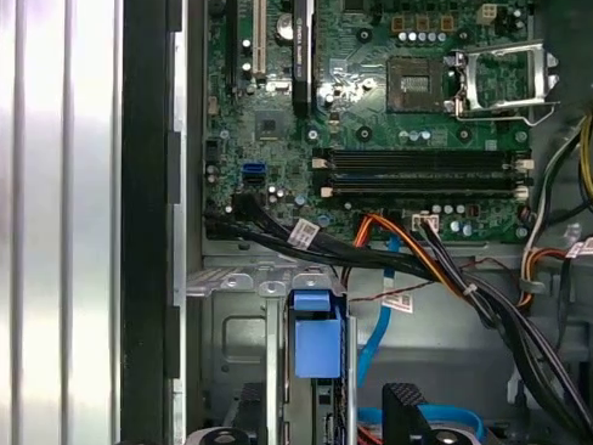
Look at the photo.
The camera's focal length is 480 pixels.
Is the white ribbed table seen at (33, 164) more than 8 inches from where the picture was taken? -> Yes
Relative to the camera, is the spot at pixel (562, 334) nearer than the spot at pixel (28, 378)? -> Yes
how far away is the grey metal drive cage seen at (229, 324) from the camera in this shot
Report lengths in inches. Reply in plain English. -> 14.7 inches, roughly.
